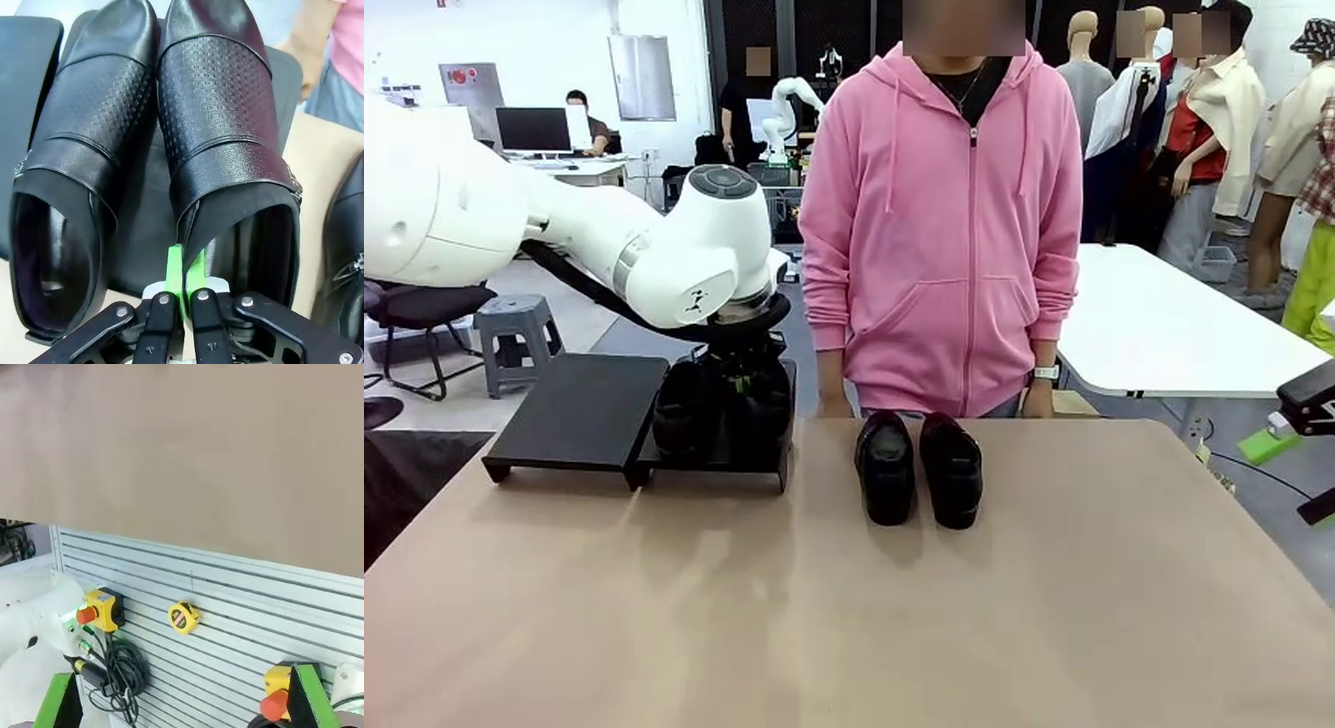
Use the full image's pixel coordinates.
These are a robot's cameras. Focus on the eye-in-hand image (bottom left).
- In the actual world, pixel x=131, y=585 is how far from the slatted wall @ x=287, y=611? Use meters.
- 0.379 meters.
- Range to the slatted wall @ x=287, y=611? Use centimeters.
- 59.5 centimeters.
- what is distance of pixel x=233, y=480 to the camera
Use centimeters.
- 44.2 centimeters.
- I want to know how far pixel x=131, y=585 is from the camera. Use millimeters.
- 856 millimeters.
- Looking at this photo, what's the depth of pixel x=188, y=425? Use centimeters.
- 46.6 centimeters.
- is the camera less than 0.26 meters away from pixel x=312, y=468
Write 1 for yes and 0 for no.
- 0
